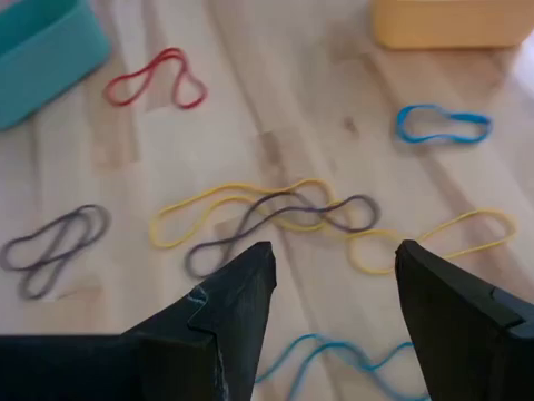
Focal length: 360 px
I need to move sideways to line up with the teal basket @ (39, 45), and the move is 231 mm left.
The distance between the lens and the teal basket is 295 mm.
